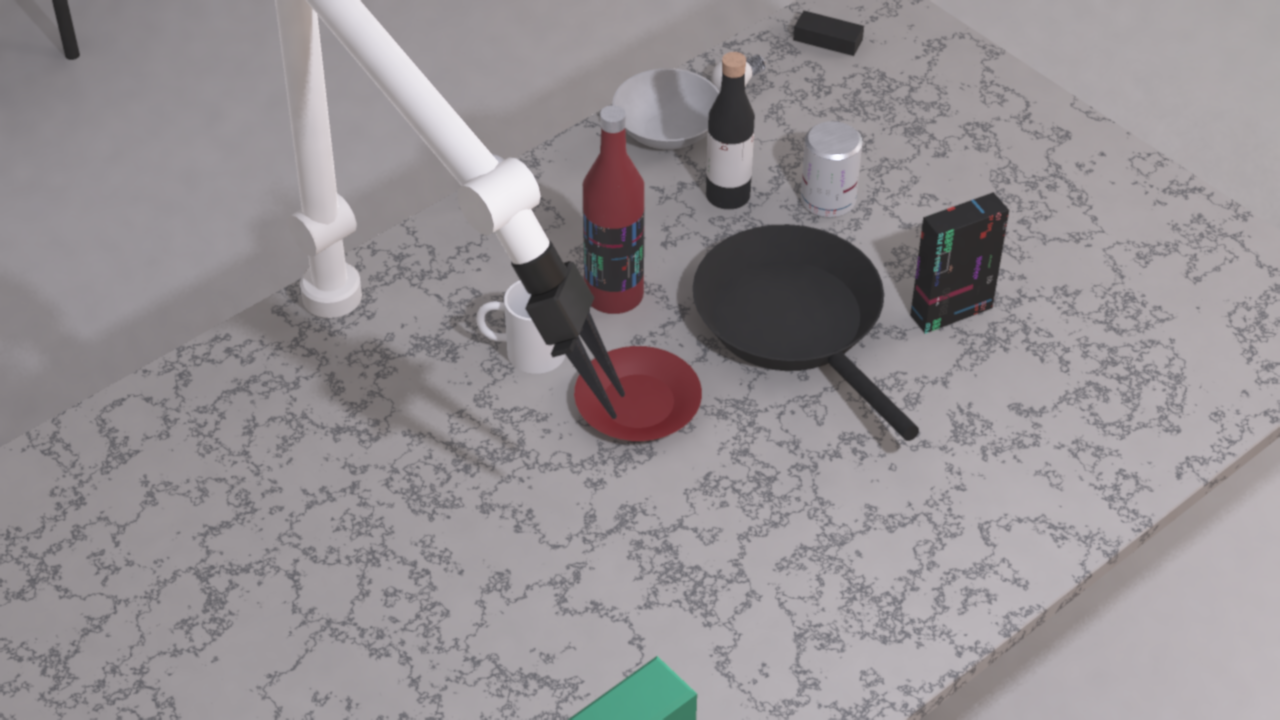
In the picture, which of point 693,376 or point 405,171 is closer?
point 693,376

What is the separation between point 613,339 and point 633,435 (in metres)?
0.174

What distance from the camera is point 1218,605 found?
3.356 meters

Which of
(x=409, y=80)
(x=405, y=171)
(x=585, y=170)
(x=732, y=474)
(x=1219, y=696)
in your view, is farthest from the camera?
(x=405, y=171)

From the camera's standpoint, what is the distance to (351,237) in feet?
12.757

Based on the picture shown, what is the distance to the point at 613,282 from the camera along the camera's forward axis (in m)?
2.777

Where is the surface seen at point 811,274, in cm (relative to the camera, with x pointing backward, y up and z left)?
(-286.3, 11.0, -22.0)

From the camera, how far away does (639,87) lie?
3.069 meters

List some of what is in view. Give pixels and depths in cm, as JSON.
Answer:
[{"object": "box", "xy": [828, 33], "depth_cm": 315.8}, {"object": "can", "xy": [831, 169], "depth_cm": 287.3}]

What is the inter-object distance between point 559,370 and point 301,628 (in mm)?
480

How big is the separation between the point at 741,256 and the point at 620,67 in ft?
4.644

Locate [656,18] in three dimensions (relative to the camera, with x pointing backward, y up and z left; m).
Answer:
(-4.304, 0.660, -0.032)

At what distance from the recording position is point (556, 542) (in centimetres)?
257.0

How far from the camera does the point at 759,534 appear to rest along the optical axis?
2.579 m

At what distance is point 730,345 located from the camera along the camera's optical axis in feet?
8.945

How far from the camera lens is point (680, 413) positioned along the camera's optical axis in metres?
2.691

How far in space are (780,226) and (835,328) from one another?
16.2 centimetres

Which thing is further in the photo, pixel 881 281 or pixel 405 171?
pixel 405 171
